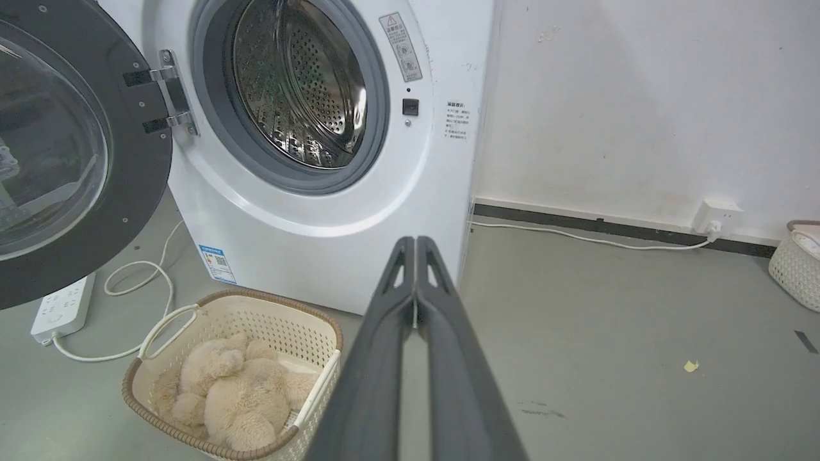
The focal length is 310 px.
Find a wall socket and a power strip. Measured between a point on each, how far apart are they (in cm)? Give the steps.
Wall socket: pixel (719, 210), depth ≈ 83.0 cm
Power strip: pixel (64, 306), depth ≈ 70.8 cm
Gap in the image plane ≈ 170.6 cm
Depth gap = 83.0 − 70.8 = 12.2 cm
Distance = √(gap in the image plane² + depth gap²) = √(170.6² + 12.2²) = 171.0 cm
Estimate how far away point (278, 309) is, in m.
0.576
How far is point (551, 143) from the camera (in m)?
0.890
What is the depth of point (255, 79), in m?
0.611
